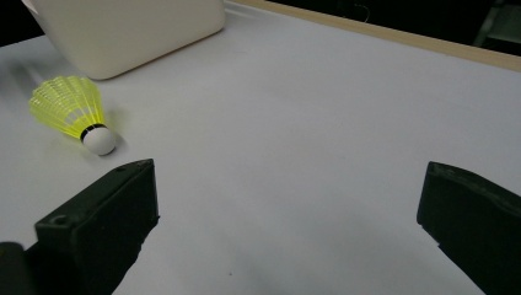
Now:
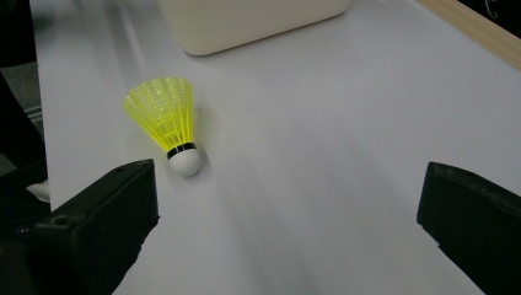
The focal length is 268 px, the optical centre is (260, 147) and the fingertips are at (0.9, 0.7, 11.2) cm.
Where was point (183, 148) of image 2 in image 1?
[93, 127]
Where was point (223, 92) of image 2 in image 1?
[131, 96]
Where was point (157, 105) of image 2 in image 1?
[62, 97]
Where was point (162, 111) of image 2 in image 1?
[68, 101]
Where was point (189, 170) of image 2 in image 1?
[105, 148]
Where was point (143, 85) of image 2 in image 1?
[45, 84]
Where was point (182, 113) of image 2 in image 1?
[89, 103]
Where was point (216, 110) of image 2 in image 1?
[127, 108]
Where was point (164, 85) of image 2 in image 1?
[66, 82]
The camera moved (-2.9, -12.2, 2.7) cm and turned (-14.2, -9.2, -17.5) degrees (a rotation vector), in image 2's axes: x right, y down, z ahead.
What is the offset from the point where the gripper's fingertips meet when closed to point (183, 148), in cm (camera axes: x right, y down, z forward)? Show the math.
Same point in image 1: (93, 127)
Lens distortion: small
With the camera's turn undone = (93, 127) rotated by (14.2, 9.2, 17.5) degrees = (161, 19)
Parallax in y = 19 - 148 = -129 px
Pixels from centre = 19 - 147 = -128 px
Depth = (focal length * move down - pixels from centre * move ahead) / parallax = (268 * (-12.2) - (-128) * 2.7) / (-129) = (-3269.6 - (-345.6)) / (-129) = -2924 / (-129) = 22.7 cm
Right of the camera = (x - centre x) * depth / focal length = (183 - 260) * 22.7 / 268 = -6.5 cm
Down from the camera = (y - centre y) * depth / focal length = (148 - 147) * 22.7 / 268 = 0.1 cm
Offset = (right, down, depth) - fingertips = (-6.5, 0.1, 22.7) - (0.9, 0.7, 11.2) = (-7.4, -0.6, 11.5) cm
Is that point where the fingertips would close? no
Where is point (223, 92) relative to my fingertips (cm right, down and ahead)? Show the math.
Same point in image 1: (131, 96)
Lens distortion: small
With the camera's turn undone = (131, 96) rotated by (14.2, 9.2, 17.5) degrees = (202, -4)
Parallax in y = -4 - 92 = -96 px
Pixels from centre = -4 - 147 = -151 px
Depth = (focal length * move down - pixels from centre * move ahead) / parallax = (268 * (-12.2) - (-151) * 2.7) / (-96) = (-3269.6 - (-407.7)) / (-96) = -2861.9 / (-96) = 29.8 cm
Right of the camera = (x - centre x) * depth / focal length = (223 - 260) * 29.8 / 268 = -4.1 cm
Down from the camera = (y - centre y) * depth / focal length = (92 - 147) * 29.8 / 268 = -6.1 cm
Offset = (right, down, depth) - fingertips = (-4.1, -6.1, 29.8) - (0.9, 0.7, 11.2) = (-5.0, -6.8, 18.6) cm
Is that point where the fingertips would close? no
